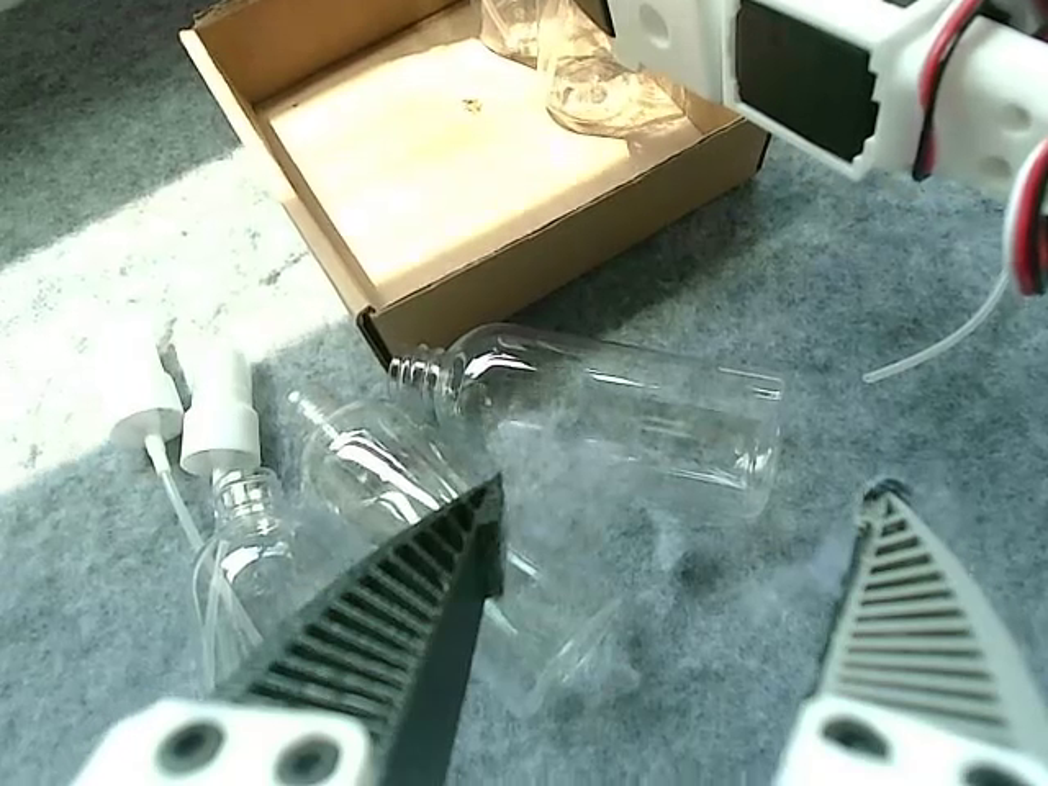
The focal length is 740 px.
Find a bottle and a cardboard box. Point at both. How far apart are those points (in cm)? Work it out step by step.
Bottle: pixel (682, 426), depth ≈ 22.8 cm
Cardboard box: pixel (446, 205), depth ≈ 27.2 cm
Gap in the image plane ≈ 11.1 cm
Depth gap = 27.2 - 22.8 = 4.4 cm
Total distance = √(gap in the image plane² + depth gap²) = √(11.1² + 4.4²) = 11.9 cm
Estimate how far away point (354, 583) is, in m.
0.10
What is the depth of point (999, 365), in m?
0.23
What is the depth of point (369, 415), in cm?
24.1
